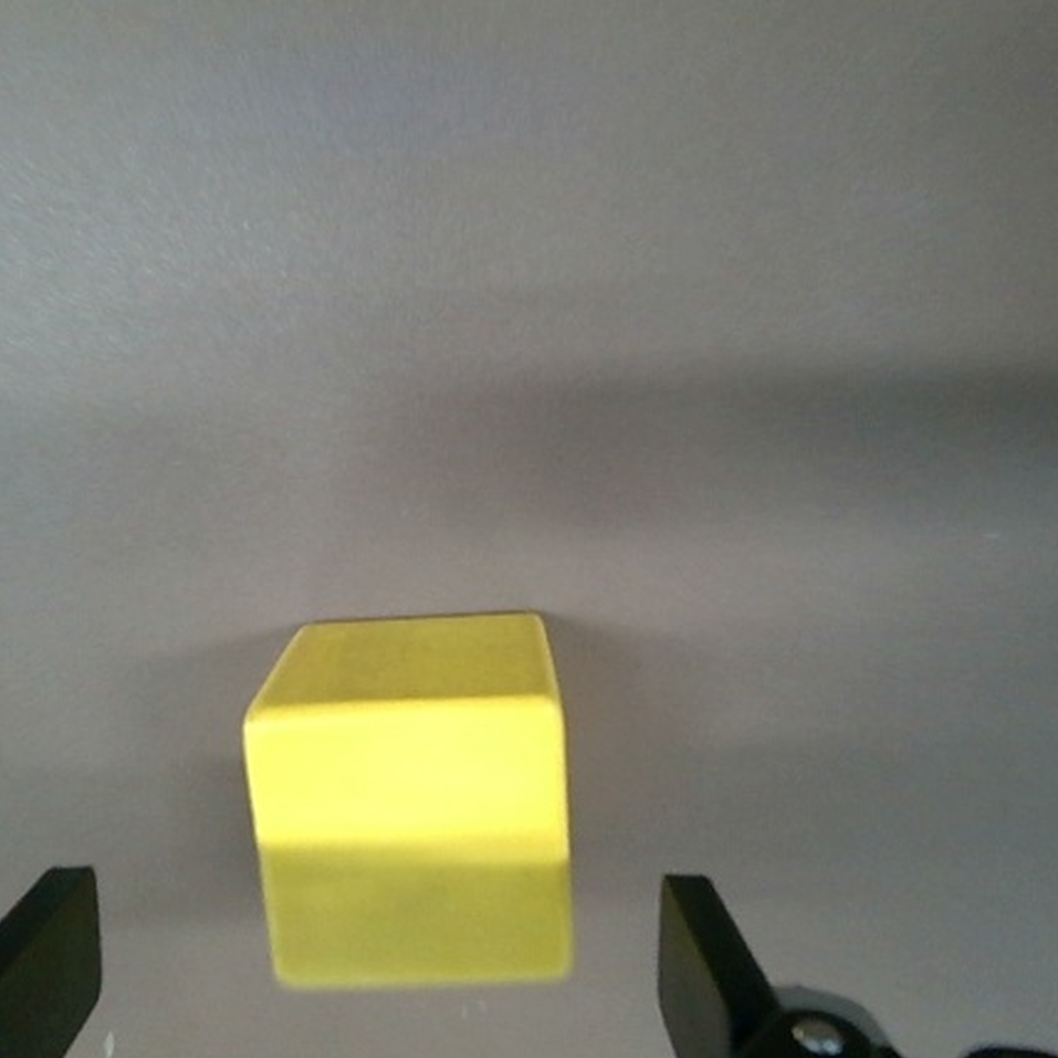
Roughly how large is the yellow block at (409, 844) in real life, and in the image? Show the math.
Physical span ≈ 6.4 cm
Edge pixels: (398, 621), (416, 982)
Span in pixels = √((416 − 398)² + (982 − 621)²) = 361 px
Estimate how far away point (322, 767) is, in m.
0.149
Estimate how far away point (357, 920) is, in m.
0.154
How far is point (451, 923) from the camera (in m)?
0.154
